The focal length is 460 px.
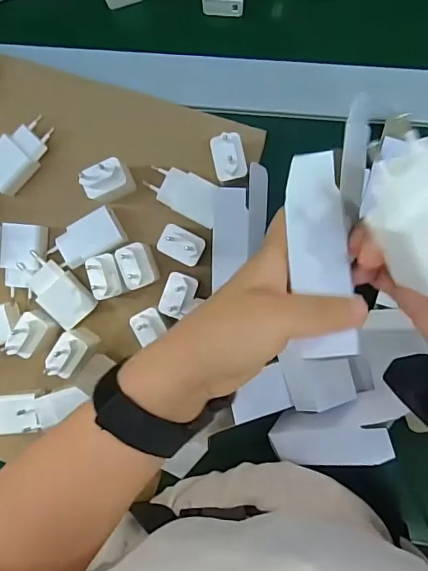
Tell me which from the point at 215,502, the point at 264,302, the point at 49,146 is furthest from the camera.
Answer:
the point at 49,146

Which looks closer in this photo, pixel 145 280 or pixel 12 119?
pixel 145 280

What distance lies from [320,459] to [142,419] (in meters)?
0.217

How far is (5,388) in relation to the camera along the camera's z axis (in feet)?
1.565

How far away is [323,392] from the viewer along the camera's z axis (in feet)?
1.328

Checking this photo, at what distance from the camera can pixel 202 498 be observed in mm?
361

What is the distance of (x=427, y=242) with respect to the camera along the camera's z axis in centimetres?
19.9

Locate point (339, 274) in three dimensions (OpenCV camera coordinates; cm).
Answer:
(6.4, -0.6, 23.8)

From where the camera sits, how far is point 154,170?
0.436 meters

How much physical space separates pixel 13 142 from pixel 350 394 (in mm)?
388

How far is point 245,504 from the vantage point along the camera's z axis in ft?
1.147

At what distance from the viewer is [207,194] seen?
1.381ft

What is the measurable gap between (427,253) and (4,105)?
42.8 centimetres

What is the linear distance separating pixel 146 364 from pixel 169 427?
41 mm

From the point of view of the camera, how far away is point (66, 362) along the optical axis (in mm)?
404

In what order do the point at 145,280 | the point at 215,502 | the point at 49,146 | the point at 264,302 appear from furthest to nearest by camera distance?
the point at 49,146 → the point at 145,280 → the point at 215,502 → the point at 264,302

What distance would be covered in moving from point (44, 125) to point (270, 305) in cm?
34.1

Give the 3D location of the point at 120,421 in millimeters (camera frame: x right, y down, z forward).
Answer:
(-49, 71, 238)

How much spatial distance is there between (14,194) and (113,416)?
307 millimetres

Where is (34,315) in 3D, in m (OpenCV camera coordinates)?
(-0.168, 0.028, 0.419)

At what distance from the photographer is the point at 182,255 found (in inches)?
15.60

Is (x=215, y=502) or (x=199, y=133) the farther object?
(x=199, y=133)

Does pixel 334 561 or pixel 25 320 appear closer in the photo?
pixel 334 561
